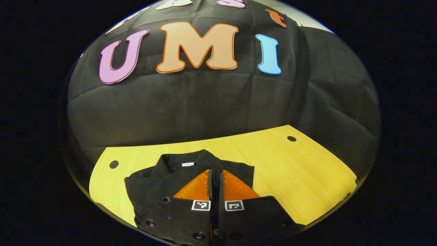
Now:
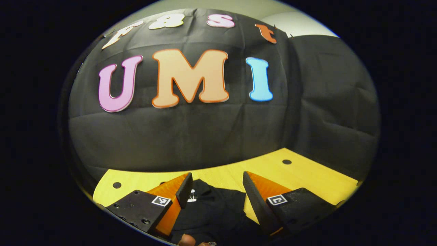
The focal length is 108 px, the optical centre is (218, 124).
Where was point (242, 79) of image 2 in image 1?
[251, 51]
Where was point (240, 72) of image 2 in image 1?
[250, 45]
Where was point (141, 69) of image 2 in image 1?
[146, 40]
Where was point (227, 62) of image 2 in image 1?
[237, 35]
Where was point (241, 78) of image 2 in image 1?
[251, 51]
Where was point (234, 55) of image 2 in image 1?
[244, 30]
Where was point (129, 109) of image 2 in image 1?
[131, 78]
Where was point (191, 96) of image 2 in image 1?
[199, 62]
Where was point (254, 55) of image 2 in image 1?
[264, 34]
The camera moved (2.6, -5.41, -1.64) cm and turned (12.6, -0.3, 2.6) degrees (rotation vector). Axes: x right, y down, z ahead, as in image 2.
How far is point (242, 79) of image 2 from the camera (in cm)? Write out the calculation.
Match in image 1: (251, 51)
Lens distortion: too large to triangulate
Estimated depth ~ 45.9 cm
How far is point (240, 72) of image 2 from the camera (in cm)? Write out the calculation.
Match in image 1: (250, 45)
Lens distortion: too large to triangulate
Estimated depth ~ 45.3 cm
